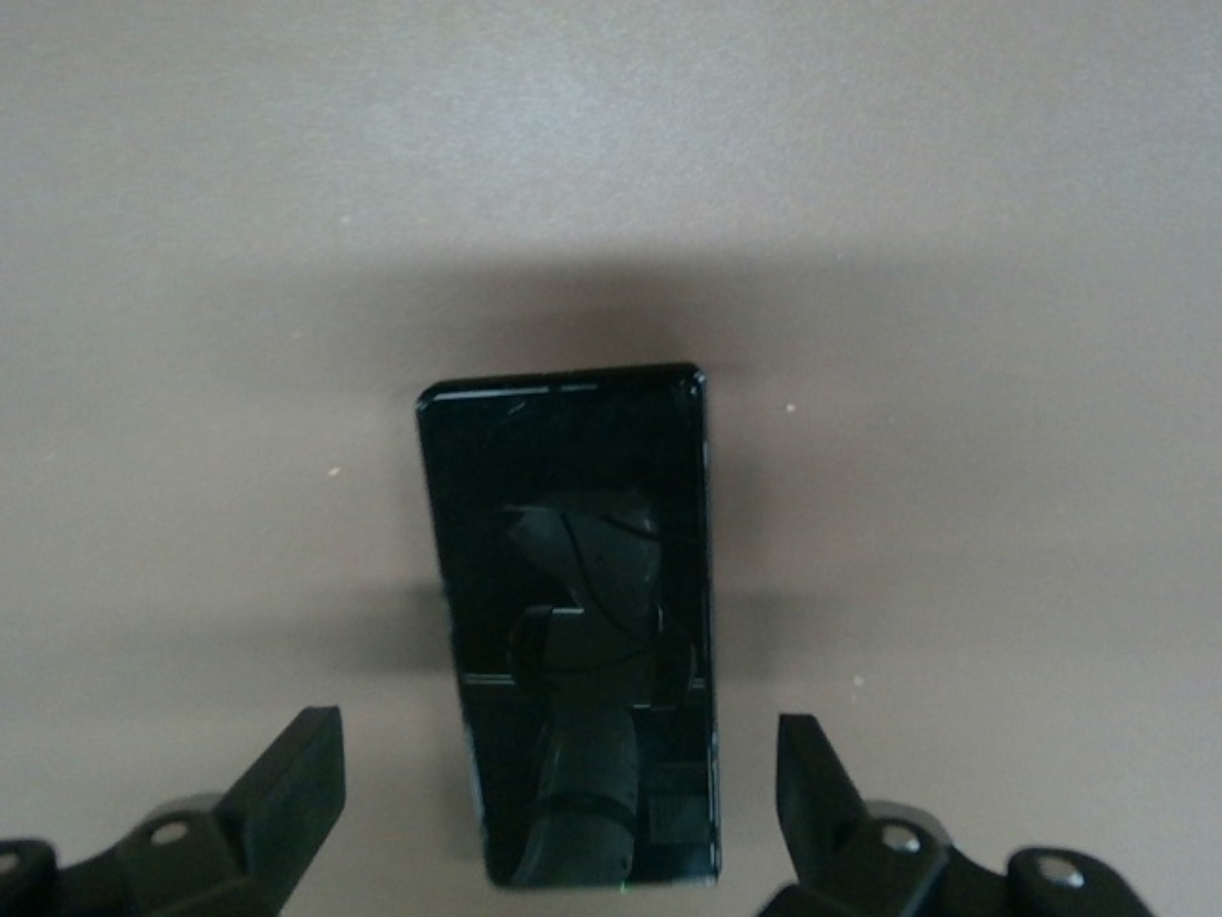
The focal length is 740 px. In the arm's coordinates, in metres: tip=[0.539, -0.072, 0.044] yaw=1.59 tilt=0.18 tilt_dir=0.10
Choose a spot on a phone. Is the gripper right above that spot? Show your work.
Phone: pixel (566, 476)
Spot straight below the gripper: (571, 647)
Offset right in the image: about 0.000 m
Offset up in the image: about 0.048 m
Image right, in the arm's axes = (cos(yaw), sin(yaw)) = (cos(1.59), sin(1.59)) = (-0.019, 1.000)
Image up, in the arm's axes = (-sin(yaw), cos(yaw)) = (-1.000, -0.019)
Move = offset right * image right + offset up * image up = 0.000 * (-0.019, 1.000) + 0.048 * (-1.000, -0.019) = (-0.048, -0.001) m
Goal = tip + move = (0.539, -0.072) + (-0.048, -0.001) = (0.491, -0.073) m
Distance to move = sqrt((-0.048)^2 + (-0.001)^2) = 0.048 m
Lined up (within 0.02 m)? 0.048 >= 0.02, so no
